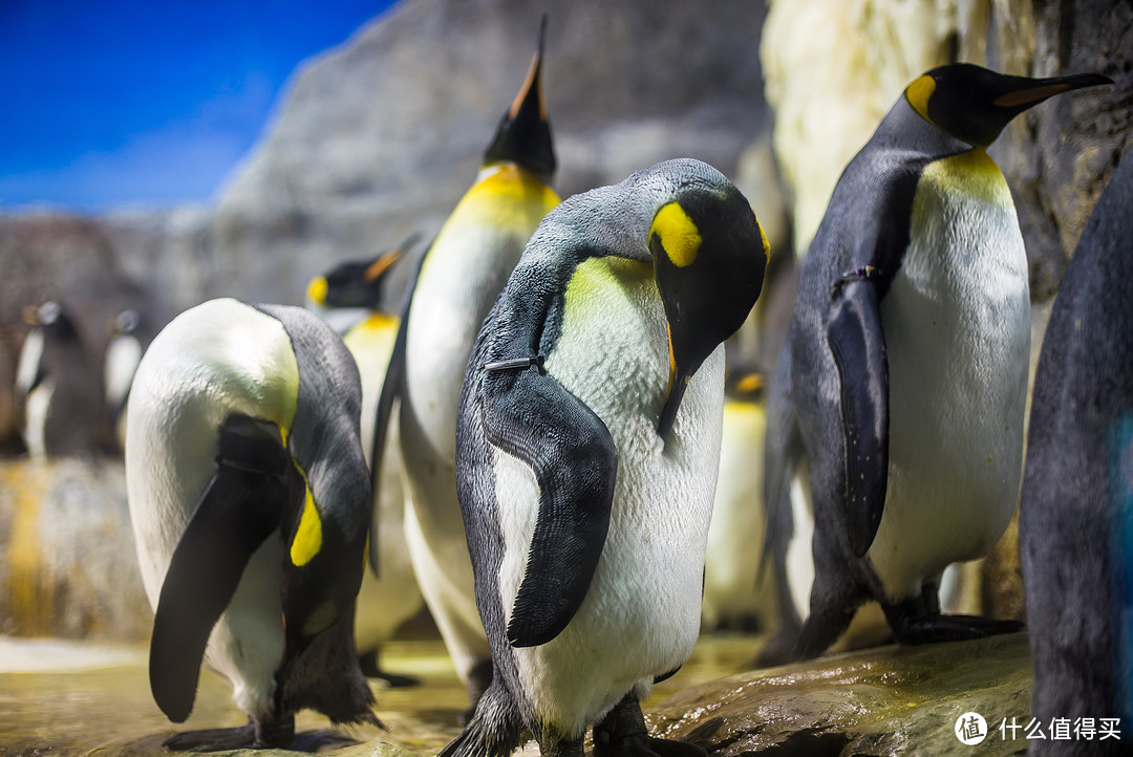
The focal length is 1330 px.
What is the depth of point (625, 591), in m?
1.218
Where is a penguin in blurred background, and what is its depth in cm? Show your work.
Position in the image: (448, 352)
Opposite edges: (470, 697), (543, 18)
Size in pixels = √((543 - 470)² + (697 - 18)²) = 683 px
Actual size ≈ 88.0 cm
Depth = focal length × actual size / size in pixels = 1330 × 88.0 / 683 = 171.4 cm
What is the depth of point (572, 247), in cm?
131.2
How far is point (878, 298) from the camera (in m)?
1.556
